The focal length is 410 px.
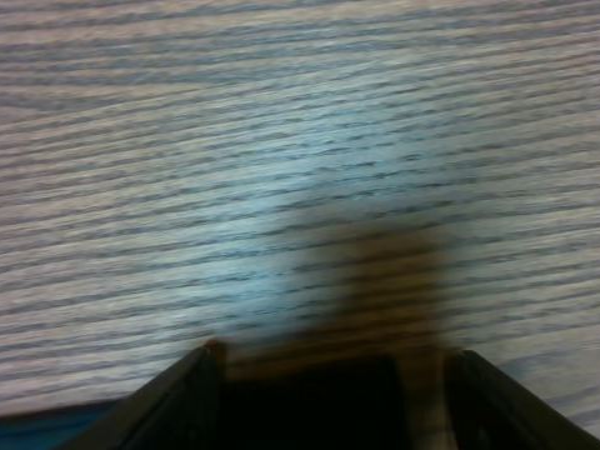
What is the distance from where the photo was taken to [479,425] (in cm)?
7.6

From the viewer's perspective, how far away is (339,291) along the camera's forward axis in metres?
0.100

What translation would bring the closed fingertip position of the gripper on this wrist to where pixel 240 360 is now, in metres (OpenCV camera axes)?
(-0.022, -0.001, 0.007)

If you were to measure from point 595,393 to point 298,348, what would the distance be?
7.3 centimetres

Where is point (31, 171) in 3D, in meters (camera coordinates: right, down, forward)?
(-0.069, -0.014, 0.110)

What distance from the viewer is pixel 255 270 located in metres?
0.102

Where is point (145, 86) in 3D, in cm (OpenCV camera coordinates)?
(-4.0, -3.6, 10.8)

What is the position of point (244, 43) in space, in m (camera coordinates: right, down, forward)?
(-0.014, -0.047, 0.105)

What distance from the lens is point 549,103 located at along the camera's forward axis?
0.316ft

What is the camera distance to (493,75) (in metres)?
0.098

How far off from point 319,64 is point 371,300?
2.40 inches

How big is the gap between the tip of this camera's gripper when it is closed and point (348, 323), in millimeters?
12

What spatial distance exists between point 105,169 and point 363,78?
0.070 m

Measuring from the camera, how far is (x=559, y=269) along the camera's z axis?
0.309 feet

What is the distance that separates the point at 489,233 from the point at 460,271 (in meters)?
0.012

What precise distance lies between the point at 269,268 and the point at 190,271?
2.0 cm

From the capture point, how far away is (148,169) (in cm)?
10.6

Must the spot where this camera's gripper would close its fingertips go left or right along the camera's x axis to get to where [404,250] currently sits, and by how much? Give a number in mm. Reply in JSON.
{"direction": "right", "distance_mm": 18}

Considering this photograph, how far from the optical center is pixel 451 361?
9.6cm

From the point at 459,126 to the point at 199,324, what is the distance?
0.267 ft

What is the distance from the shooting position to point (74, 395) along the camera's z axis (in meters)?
0.105
